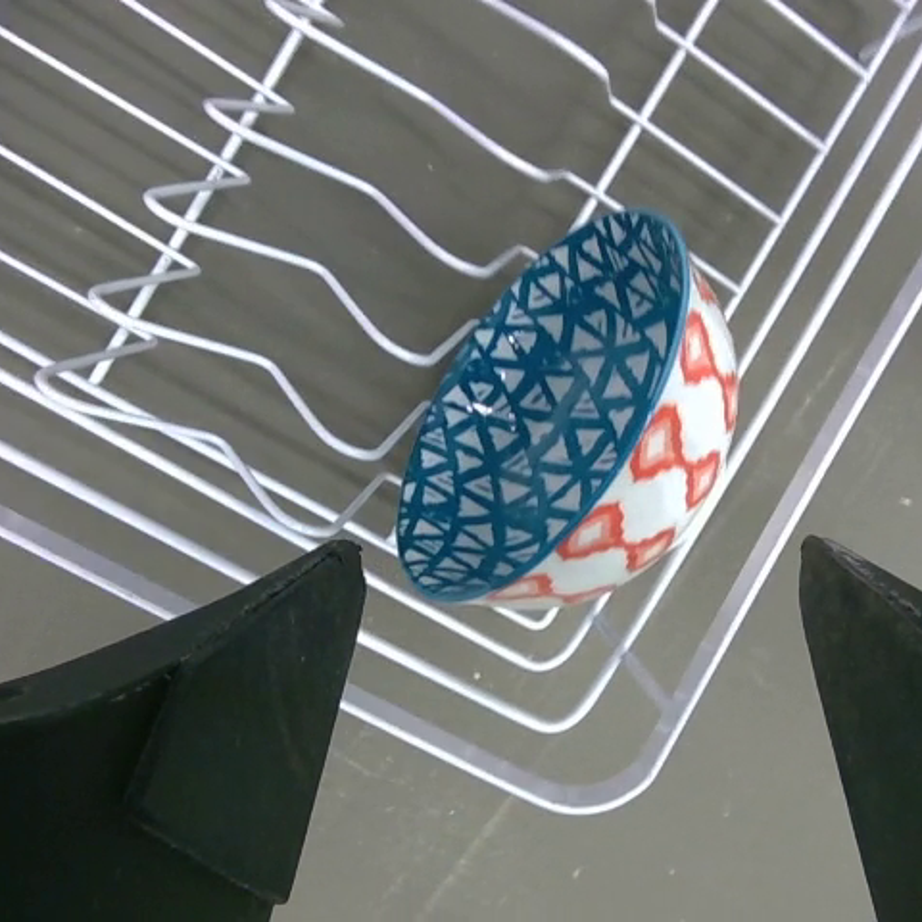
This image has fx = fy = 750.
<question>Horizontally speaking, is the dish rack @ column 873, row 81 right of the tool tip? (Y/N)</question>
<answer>Y.</answer>
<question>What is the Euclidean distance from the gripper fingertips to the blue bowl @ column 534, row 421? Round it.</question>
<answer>10 cm.</answer>
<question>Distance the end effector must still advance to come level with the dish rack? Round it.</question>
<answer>22 cm.</answer>
